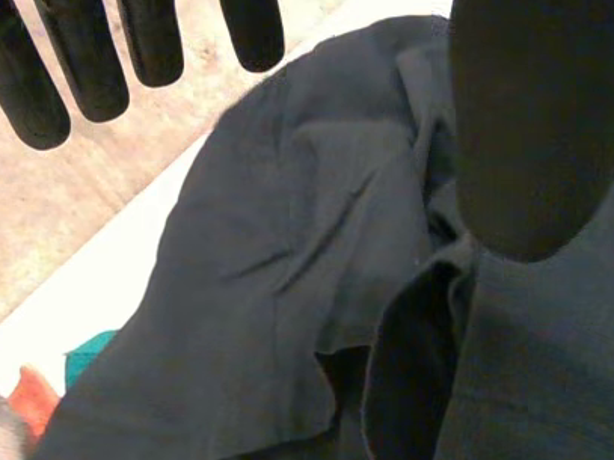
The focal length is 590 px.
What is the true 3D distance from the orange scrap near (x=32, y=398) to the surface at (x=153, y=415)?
~12.6 centimeters

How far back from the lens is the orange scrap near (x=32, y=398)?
~36.5 centimeters

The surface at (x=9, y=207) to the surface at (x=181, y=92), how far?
~24.9 centimeters

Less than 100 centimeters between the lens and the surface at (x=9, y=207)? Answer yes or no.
yes

